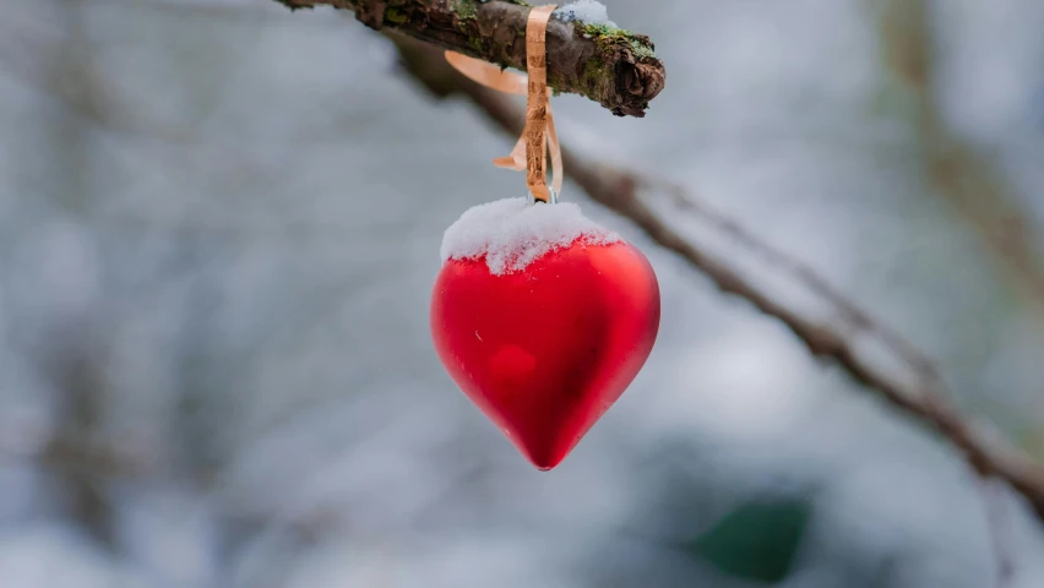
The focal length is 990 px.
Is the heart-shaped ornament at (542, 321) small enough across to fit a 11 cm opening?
Yes
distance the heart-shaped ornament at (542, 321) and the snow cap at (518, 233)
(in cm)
2.7 cm
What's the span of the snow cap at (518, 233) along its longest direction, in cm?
5.0 cm
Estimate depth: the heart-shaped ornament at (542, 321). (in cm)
27.3 cm
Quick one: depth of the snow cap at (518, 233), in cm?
28.2 cm
